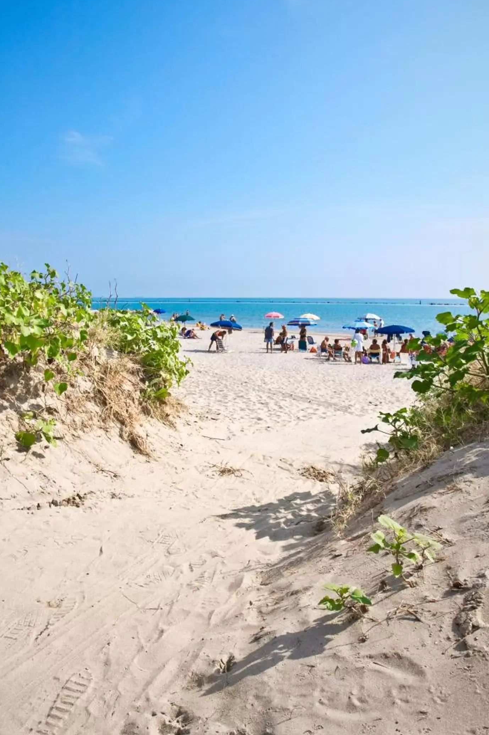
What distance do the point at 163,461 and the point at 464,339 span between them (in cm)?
399

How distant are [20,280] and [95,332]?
1.43 m

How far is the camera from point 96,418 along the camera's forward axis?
20.8 feet

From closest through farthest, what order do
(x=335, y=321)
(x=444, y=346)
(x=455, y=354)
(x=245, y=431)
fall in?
(x=455, y=354), (x=444, y=346), (x=245, y=431), (x=335, y=321)

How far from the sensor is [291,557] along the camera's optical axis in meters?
3.98

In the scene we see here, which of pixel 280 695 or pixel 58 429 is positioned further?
pixel 58 429

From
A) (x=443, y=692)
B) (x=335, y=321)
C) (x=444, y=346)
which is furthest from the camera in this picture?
(x=335, y=321)

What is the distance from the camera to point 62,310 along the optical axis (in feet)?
20.7

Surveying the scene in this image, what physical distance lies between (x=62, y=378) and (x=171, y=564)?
10.7 ft

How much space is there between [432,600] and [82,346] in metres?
5.57

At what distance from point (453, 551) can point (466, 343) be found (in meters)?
2.20

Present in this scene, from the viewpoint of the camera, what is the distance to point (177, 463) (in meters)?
6.56

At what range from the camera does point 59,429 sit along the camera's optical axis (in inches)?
228

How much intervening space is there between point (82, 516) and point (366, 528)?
2802 mm

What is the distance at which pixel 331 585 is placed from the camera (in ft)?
9.79

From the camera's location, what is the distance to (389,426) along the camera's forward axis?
9582 millimetres

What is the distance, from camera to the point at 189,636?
121 inches

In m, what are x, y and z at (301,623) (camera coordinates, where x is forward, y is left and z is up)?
(2.78, -0.32, -1.46)

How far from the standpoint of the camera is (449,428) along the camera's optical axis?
4.69 meters

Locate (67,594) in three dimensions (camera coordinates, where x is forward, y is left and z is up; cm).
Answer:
(362, 135, -172)

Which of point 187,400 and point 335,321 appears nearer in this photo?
point 187,400

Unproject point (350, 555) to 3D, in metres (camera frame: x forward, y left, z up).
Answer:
(3.38, -0.72, -1.29)

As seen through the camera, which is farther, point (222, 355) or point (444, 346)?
point (222, 355)
